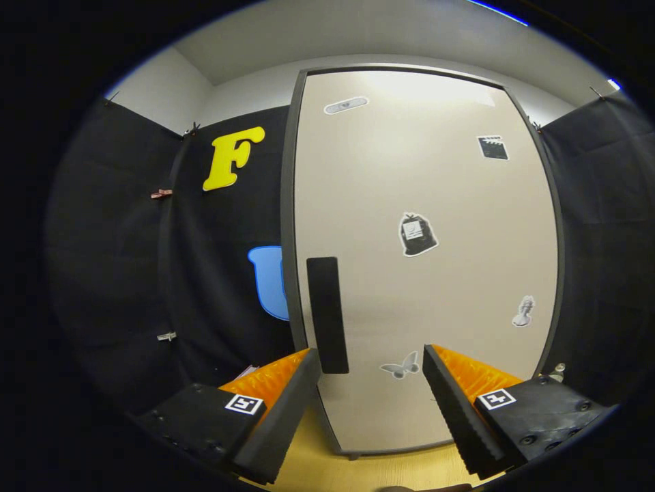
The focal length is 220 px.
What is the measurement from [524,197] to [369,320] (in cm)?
26.0

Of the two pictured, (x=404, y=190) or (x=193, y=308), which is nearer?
(x=404, y=190)

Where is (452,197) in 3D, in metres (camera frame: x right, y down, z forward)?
(0.135, -0.063, 0.214)

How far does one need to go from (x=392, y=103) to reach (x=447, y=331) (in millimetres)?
339

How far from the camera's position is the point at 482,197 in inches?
8.09

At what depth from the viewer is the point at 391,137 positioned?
231 mm

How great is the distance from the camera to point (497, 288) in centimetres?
19.9

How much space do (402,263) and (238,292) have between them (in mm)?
675

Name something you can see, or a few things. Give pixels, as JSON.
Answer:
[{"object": "pale wooden floor", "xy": [364, 471]}]

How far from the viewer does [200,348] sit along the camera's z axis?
0.722 m

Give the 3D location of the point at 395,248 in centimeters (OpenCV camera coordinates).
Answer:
(7.0, 0.3, 22.6)

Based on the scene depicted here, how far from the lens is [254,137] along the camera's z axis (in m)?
0.751

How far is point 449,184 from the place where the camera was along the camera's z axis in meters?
0.215

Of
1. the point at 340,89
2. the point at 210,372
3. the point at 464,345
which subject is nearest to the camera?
the point at 464,345

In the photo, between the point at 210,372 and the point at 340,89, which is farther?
the point at 210,372

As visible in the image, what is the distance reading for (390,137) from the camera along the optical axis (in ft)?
0.758

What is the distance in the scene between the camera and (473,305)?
0.205 metres

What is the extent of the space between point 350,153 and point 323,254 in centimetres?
13.7
